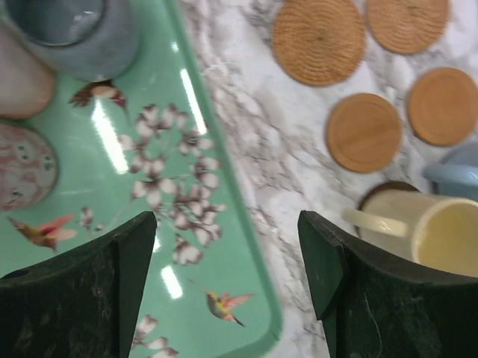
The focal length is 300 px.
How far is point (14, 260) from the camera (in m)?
0.31
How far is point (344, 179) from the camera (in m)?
0.34
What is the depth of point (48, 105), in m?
0.30
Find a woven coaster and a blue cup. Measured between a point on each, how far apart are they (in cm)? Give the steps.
Woven coaster: pixel (317, 33), depth ≈ 32.3 cm
Blue cup: pixel (455, 174), depth ≈ 27.1 cm
Offset in the image plane ≈ 19.5 cm
Depth offset = 32.3 - 27.1 = 5.2 cm
Distance = √(offset in the image plane² + depth offset²) = √(19.5² + 5.2²) = 20.2 cm
